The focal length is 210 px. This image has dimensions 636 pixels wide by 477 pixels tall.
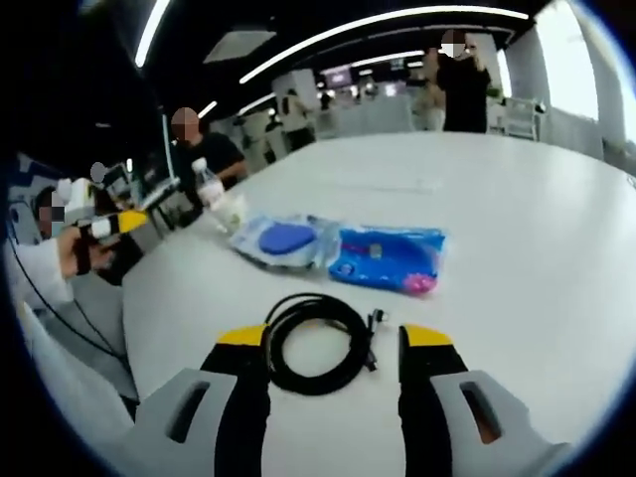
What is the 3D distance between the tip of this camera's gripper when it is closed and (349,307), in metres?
0.072

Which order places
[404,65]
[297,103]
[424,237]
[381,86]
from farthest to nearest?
[297,103]
[381,86]
[404,65]
[424,237]

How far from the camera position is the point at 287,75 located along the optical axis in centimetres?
345.0

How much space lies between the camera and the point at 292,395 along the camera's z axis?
0.146 meters

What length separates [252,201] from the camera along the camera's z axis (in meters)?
0.577

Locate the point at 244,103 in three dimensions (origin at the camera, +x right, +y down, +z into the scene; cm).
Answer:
(-197.2, -298.3, 392.7)

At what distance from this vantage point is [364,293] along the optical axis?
0.227m

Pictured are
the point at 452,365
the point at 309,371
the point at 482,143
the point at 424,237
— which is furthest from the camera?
the point at 482,143

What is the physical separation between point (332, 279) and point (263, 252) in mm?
135

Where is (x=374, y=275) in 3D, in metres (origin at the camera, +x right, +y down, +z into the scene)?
(0.050, 0.050, 0.234)

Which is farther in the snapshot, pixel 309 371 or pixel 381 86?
pixel 381 86

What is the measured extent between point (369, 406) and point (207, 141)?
1492 mm

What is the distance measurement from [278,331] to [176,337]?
0.185m

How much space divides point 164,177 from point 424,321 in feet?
2.782

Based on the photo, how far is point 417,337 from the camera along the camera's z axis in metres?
0.085

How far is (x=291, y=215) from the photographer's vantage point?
0.403 meters

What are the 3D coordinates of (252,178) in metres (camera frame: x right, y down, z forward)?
(-0.323, -0.227, 0.821)

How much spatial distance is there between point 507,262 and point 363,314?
191 millimetres

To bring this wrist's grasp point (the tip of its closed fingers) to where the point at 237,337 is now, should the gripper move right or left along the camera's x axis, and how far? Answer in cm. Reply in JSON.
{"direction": "left", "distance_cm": 5.7}

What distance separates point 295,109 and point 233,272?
3.603 meters

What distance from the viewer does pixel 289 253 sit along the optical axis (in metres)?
0.308

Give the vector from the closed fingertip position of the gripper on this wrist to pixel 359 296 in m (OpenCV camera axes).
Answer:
(0.021, 0.016, 0.098)

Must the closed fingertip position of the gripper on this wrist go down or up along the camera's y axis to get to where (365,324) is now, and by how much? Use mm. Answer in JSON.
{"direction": "down", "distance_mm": 31}

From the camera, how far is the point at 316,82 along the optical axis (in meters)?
3.617

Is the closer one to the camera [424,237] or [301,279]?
[424,237]

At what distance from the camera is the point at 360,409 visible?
12.4 centimetres

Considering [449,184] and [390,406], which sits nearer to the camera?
[390,406]
